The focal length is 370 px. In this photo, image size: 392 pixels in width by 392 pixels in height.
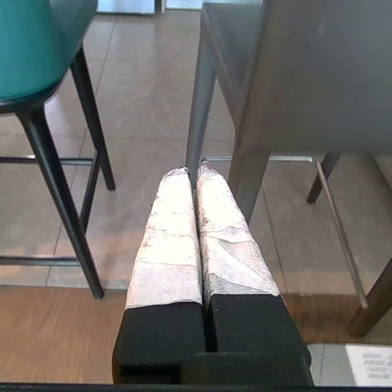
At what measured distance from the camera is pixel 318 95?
413 mm

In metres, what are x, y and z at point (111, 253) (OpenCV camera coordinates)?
(-0.238, 0.163, 1.004)

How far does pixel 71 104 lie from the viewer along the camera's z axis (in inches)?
58.54

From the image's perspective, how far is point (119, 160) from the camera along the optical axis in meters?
1.262

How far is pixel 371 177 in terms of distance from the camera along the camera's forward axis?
126.7 centimetres

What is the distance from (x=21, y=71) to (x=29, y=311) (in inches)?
24.59

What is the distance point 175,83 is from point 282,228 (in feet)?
2.728

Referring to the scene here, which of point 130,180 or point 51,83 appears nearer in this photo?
point 51,83

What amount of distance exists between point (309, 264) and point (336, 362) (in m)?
0.450

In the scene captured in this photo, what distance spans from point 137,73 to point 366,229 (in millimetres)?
1131

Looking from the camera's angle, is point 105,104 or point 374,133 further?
point 105,104

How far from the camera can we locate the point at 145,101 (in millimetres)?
1497

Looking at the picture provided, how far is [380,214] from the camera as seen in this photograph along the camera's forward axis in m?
1.167

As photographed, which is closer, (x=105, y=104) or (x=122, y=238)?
(x=122, y=238)

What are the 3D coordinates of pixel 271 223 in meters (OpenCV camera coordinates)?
(0.223, 0.083, 1.119)

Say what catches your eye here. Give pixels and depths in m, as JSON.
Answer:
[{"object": "grey stool", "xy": [358, 76], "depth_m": 0.405}]

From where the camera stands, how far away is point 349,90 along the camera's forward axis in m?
0.416

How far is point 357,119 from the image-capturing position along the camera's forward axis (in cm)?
44.8
